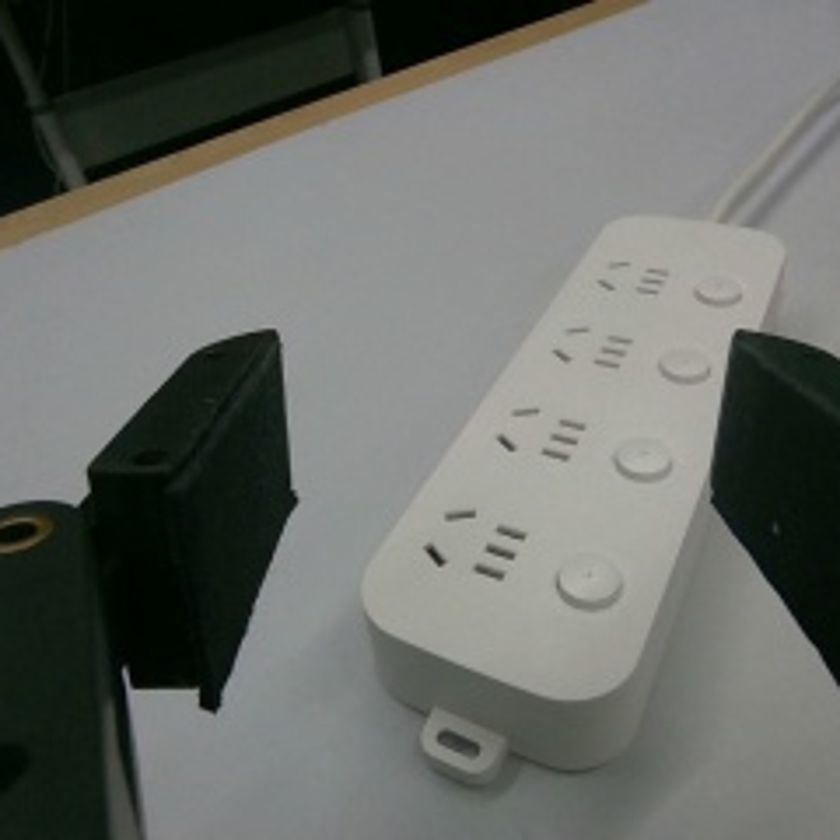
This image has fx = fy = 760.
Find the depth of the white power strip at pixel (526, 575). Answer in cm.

I'd say 17.5 cm.

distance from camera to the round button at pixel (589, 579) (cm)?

About 17.0 cm.

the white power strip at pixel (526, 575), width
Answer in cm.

About 6.8 cm, judging by the image.

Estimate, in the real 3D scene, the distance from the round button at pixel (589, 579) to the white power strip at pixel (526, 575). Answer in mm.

14 mm or so.

